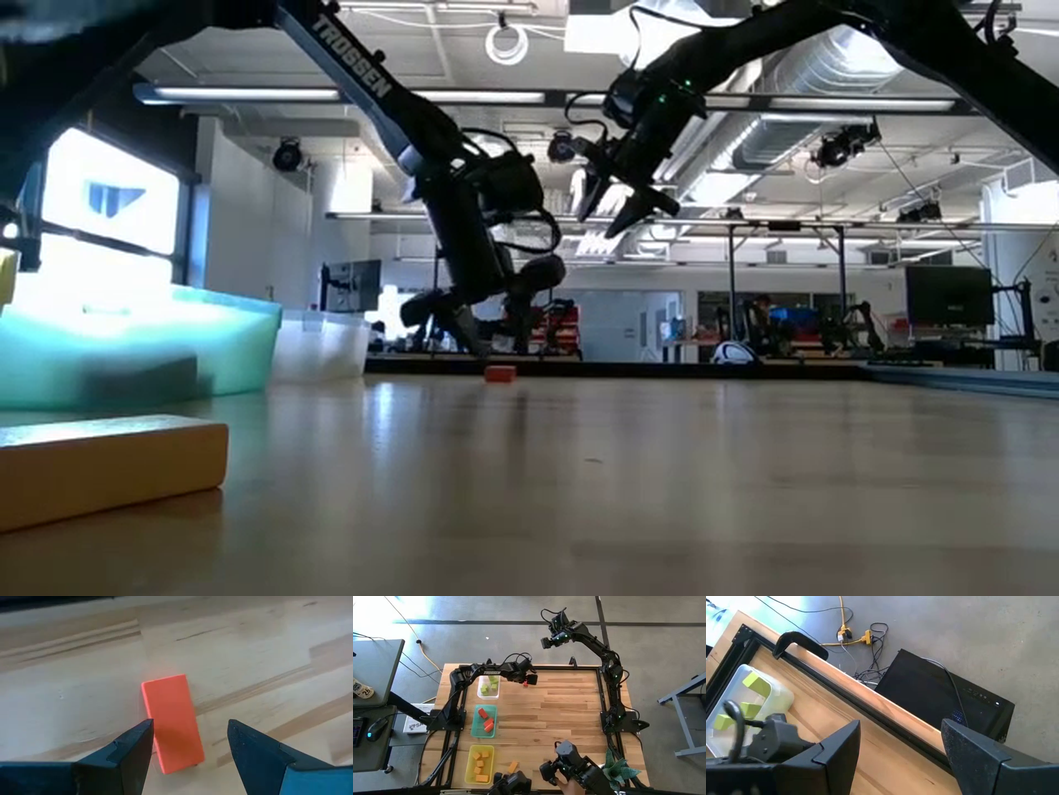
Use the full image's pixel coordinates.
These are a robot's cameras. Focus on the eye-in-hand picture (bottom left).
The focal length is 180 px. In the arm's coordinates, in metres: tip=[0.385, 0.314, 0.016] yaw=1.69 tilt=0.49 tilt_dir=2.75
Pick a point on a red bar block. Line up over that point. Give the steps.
Red bar block: at (172, 722)
Spot straight below the gripper: (188, 726)
Offset right in the image ~ -0.012 m
Offset up in the image ~ 0.003 m
Image right, in the arm's axes = (cos(yaw), sin(yaw)) = (cos(1.69), sin(1.69)) = (-0.119, 0.993)
Image up, in the arm's axes = (-sin(yaw), cos(yaw)) = (-0.993, -0.119)
Move = offset right * image right + offset up * image up = -0.012 * (-0.119, 0.993) + 0.003 * (-0.993, -0.119) = (-0.002, -0.012) m
New position = tip + move = (0.385, 0.314) + (-0.002, -0.012) = (0.383, 0.302) m
Distance to move = sqrt((-0.002)**2 + (-0.012)**2) = 0.012 m
Lined up before the move (within 0.02 m)? 0.012 < 0.02, so yes
